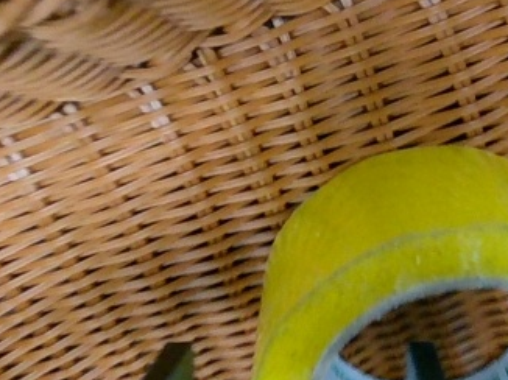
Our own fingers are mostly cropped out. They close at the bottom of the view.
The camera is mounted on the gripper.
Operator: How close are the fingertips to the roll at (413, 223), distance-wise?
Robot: Around 55mm, I'd say.
